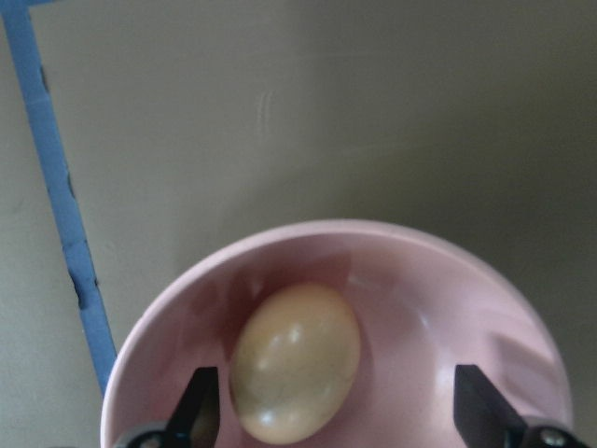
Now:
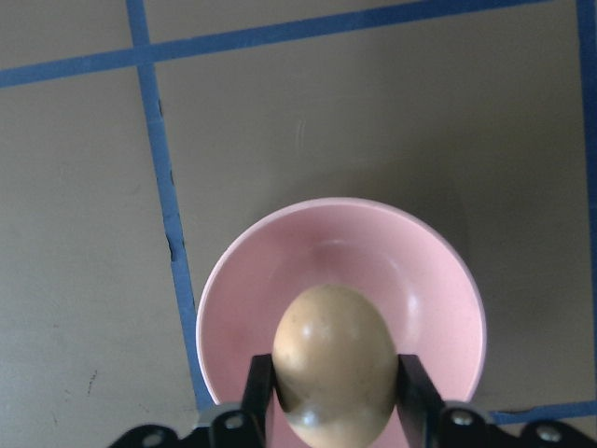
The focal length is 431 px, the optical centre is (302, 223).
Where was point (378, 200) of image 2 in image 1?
[382, 208]
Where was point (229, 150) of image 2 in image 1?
[157, 141]
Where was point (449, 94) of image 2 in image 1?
[484, 47]
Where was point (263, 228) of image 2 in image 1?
[204, 275]
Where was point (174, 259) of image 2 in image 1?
[85, 307]
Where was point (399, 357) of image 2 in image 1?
on the gripper
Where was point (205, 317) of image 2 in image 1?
[117, 423]
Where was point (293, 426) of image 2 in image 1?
moved
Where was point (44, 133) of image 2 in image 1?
out of view
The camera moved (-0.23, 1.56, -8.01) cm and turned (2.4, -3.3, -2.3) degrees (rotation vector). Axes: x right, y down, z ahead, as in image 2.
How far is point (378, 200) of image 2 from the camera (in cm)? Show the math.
Same point in image 1: (382, 208)
Lens distortion: small
With the camera's turn undone = (382, 208) rotated by (-2.4, 3.3, 2.3) degrees = (408, 230)
Parallax in x = 408 - 378 = 30 px
Pixels from centre = 408 - 302 = 106 px
Depth = (focal length * move right - pixels from centre * move ahead) / parallax = (431 * (-0.23) - 106 * (-8.01)) / 30 = (-99.13 - (-849.06)) / 30 = 749.93 / 30 = 25.0 cm
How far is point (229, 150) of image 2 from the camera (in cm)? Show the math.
Same point in image 1: (157, 141)
Lens distortion: small
With the camera's turn undone = (157, 141) rotated by (-2.4, 3.3, 2.3) degrees = (188, 156)
Parallax in x = 188 - 229 = -41 px
Pixels from centre = 188 - 302 = -114 px
Depth = (focal length * move right - pixels from centre * move ahead) / parallax = (431 * (-0.23) - (-114) * (-8.01)) / (-41) = (-99.13 - 913.14) / (-41) = -1012.27 / (-41) = 24.7 cm
